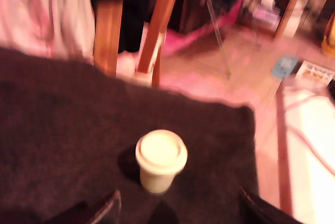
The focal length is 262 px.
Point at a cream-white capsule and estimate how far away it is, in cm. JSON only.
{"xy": [161, 159], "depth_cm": 17.4}
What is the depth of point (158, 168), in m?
0.172
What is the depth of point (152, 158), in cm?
17.3
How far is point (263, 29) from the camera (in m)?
2.319
